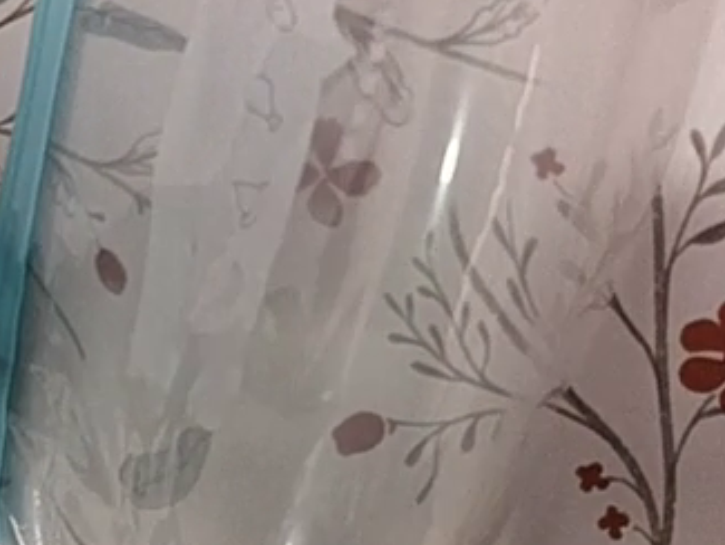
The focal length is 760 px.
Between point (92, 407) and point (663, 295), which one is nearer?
point (663, 295)

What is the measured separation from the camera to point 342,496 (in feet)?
0.343

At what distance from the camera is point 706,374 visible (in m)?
0.085

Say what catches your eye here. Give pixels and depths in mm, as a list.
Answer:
- bag (391, 280): 101 mm

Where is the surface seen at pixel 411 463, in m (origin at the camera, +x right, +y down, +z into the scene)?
(0.007, 0.026, 0.100)

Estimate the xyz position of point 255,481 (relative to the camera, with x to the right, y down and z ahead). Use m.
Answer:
(-0.016, 0.031, 0.110)

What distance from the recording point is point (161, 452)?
118 mm

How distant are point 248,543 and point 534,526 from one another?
4.4 cm

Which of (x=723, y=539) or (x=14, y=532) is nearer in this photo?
(x=723, y=539)

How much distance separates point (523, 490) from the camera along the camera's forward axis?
0.309 feet

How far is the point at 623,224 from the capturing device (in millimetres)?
88

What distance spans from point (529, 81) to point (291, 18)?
0.036 m

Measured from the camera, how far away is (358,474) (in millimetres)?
104

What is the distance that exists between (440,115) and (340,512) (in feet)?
0.185

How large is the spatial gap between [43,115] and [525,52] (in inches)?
3.32

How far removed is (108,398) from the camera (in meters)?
0.122

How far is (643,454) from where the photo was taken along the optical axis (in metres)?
0.088
